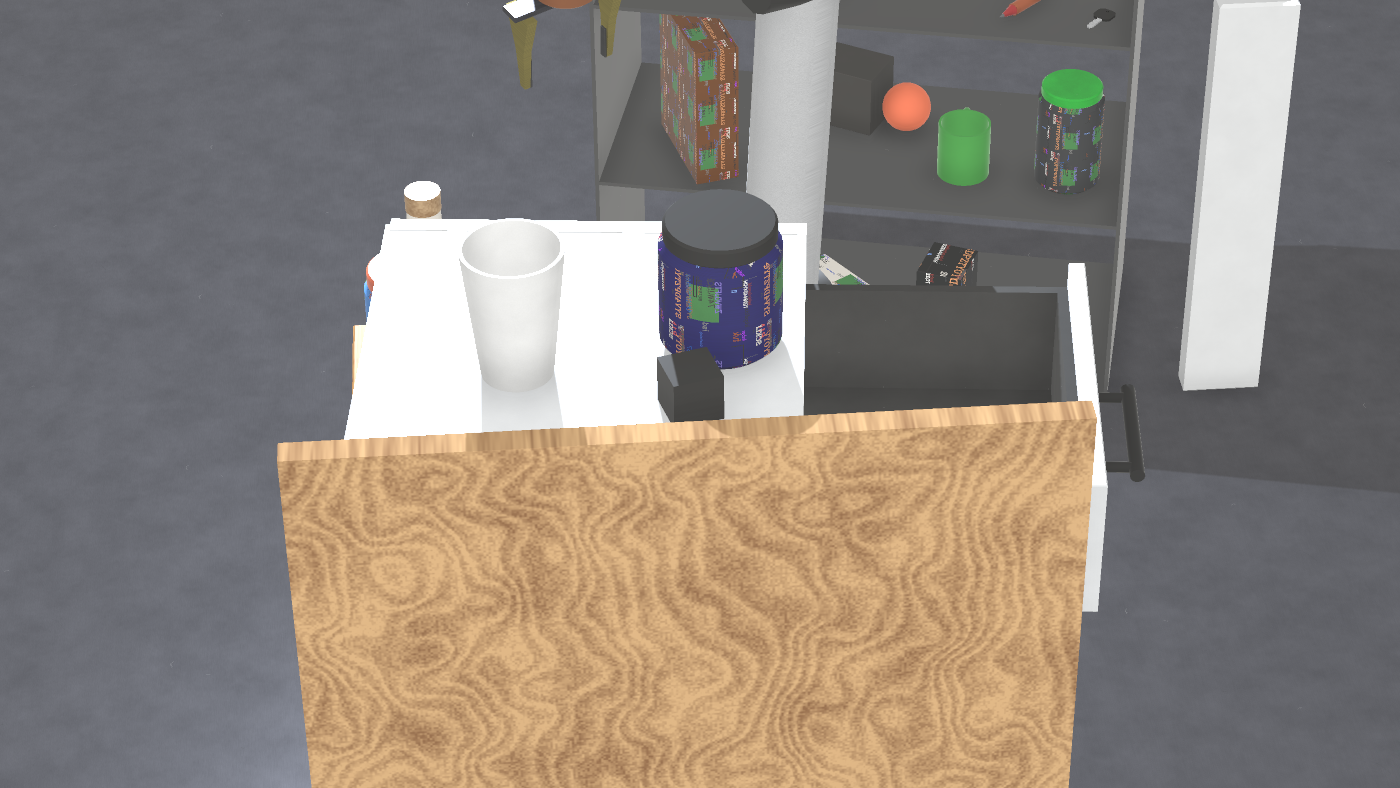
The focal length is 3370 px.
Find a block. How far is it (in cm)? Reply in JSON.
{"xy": [690, 386], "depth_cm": 231.5}
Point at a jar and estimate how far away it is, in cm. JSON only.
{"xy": [721, 277], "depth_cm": 233.4}
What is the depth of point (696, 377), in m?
2.319
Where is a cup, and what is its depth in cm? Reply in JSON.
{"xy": [513, 299], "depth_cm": 231.0}
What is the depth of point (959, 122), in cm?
455.1
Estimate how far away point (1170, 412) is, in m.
4.586
